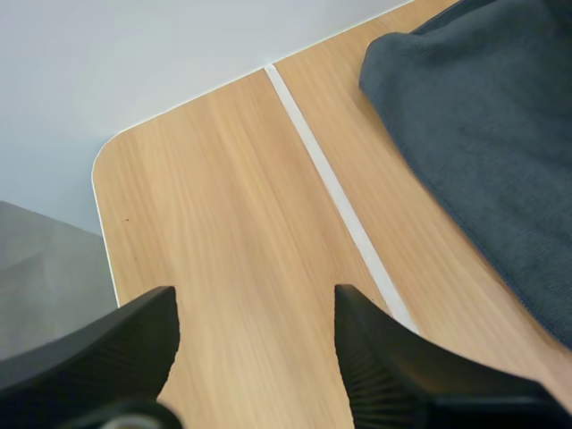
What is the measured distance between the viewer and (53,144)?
347 millimetres

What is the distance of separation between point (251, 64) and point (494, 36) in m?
0.24

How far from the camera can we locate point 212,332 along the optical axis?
0.29 metres

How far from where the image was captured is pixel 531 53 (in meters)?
0.33

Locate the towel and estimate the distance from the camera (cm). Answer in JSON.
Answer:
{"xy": [483, 134], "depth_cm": 30.7}

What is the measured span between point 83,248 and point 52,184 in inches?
30.01

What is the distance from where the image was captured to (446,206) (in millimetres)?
291

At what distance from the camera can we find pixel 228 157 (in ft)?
1.12

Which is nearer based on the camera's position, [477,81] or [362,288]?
[362,288]

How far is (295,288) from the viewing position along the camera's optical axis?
0.954 ft

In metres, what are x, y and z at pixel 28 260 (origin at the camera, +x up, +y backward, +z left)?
(-0.152, -1.079, 0.827)

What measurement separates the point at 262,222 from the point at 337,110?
0.13 metres

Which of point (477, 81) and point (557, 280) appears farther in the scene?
point (477, 81)

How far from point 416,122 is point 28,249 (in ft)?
4.06

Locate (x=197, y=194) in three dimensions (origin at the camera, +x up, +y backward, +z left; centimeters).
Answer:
(1.7, -33.5, 9.1)

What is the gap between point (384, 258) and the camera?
287 millimetres

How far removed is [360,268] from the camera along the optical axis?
28.7cm

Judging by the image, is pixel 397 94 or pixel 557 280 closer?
pixel 557 280
